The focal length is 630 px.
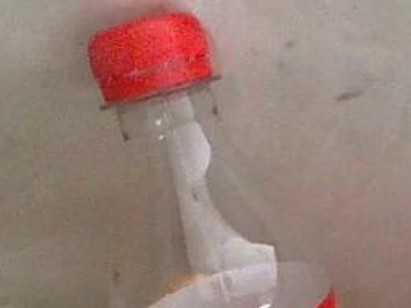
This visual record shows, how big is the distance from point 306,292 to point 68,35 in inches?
3.46

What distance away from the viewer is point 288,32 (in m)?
0.174

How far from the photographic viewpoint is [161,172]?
184 millimetres

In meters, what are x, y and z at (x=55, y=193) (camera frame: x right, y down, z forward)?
(-0.046, 0.013, 0.206)

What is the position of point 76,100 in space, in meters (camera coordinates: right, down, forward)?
(-0.034, -0.014, 0.182)

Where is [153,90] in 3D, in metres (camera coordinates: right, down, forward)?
(-0.013, -0.016, 0.166)

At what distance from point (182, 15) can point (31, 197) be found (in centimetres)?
7.9

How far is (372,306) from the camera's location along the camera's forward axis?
0.223 meters

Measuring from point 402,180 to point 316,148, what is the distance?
0.030 meters

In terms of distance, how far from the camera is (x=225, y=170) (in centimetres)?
18.4

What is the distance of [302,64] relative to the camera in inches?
7.18

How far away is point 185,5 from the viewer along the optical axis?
163mm

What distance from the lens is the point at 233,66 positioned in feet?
0.599

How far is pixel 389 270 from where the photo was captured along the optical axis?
212mm

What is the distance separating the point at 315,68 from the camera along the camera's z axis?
7.22 inches

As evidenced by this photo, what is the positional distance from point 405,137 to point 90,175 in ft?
0.329

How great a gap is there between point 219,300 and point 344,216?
0.069 metres
